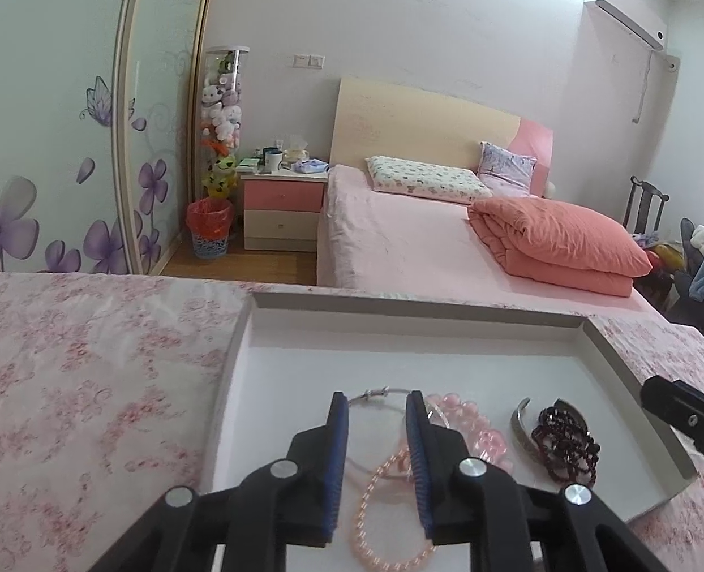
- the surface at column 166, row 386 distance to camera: 0.2 meters.
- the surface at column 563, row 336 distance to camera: 0.3 meters.
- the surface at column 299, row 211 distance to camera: 1.9 meters.
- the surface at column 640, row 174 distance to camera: 2.2 meters.
